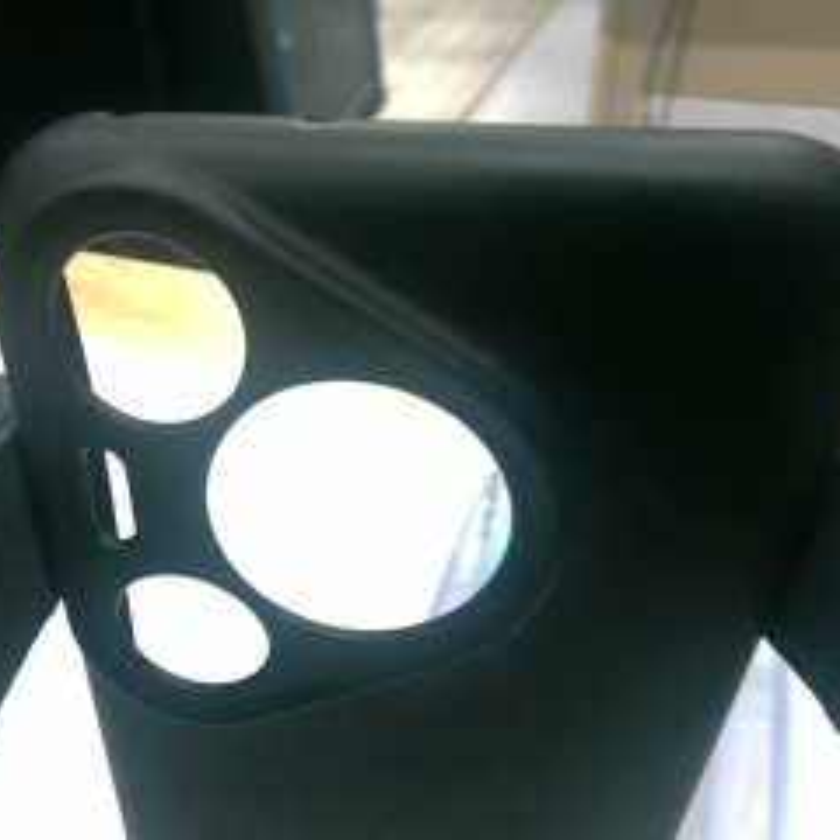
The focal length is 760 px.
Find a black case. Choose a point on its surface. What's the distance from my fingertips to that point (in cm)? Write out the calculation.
Where the fingertips would meet: pixel (384, 464), depth ≈ 11.2 cm
Black case: pixel (442, 236), depth ≈ 6.9 cm
Forward = object depth − fingertip depth = 6.9 − 11.2 = -4.3 cm
Right of the fingertips ≈ 0.2 cm
Down from the fingertips ≈ -2.3 cm
Straight-line distance = √(forward² + right² + down²) = √((-4.3)² + 0.2² + (-2.3)²) = 4.9 cm
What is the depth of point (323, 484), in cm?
37.2
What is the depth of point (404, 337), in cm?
7.1
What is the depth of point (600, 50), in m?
1.388
